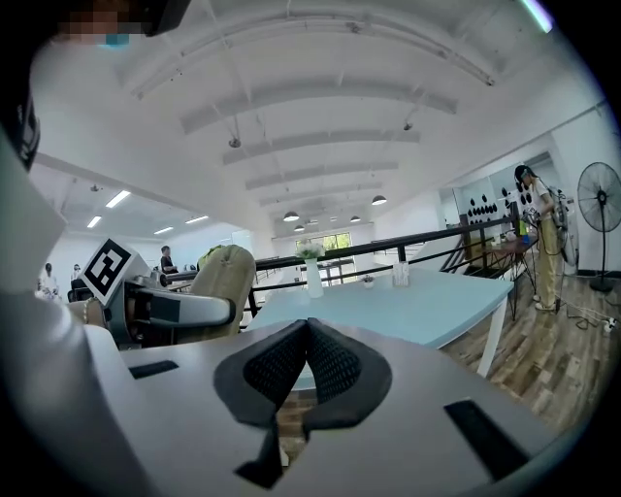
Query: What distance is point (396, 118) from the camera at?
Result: roughly 2.485 m
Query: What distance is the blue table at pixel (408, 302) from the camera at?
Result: roughly 0.547 m
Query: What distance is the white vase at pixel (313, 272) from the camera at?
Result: roughly 0.862 m
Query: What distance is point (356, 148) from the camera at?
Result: roughly 3.526 m
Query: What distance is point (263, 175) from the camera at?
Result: roughly 4.153 m
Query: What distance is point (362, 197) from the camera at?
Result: roughly 6.141 m
